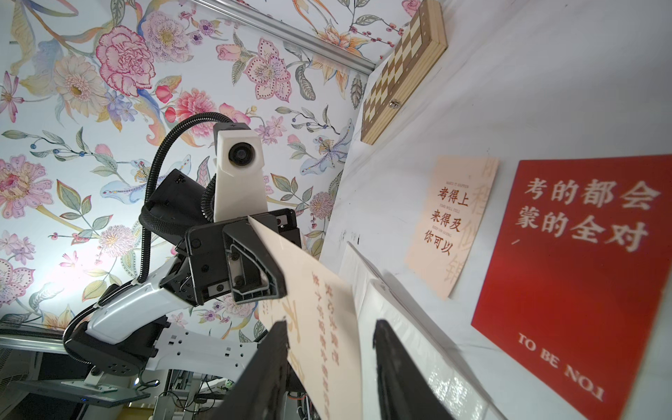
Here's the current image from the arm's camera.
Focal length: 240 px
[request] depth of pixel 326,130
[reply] About 796 millimetres
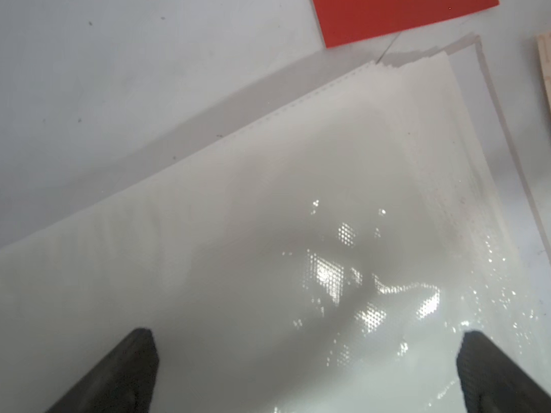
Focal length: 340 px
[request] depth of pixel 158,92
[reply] About 118 millimetres
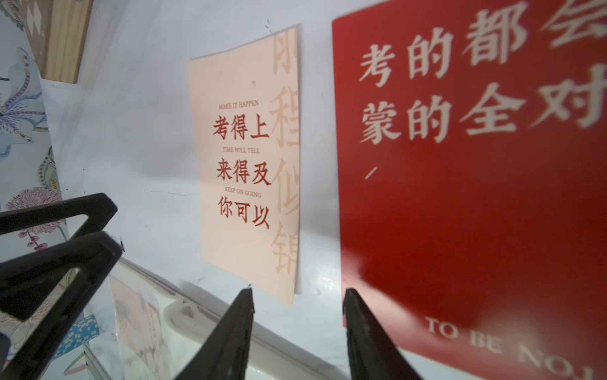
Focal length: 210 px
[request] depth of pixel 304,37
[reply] About 108 millimetres
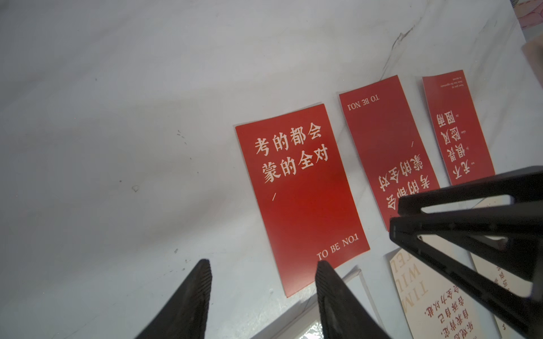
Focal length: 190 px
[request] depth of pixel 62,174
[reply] About 128 millimetres
